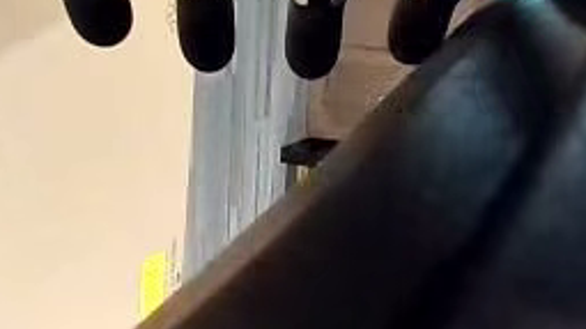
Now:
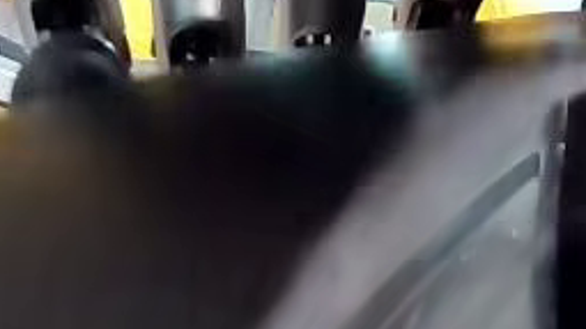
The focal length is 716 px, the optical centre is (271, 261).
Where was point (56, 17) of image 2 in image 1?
moved
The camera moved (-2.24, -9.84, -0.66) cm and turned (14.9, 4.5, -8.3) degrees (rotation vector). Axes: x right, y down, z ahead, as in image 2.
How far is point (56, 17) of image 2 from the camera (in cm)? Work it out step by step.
In image 1: it moved, so can't triangulate
Estimated depth ≈ 10.9 cm
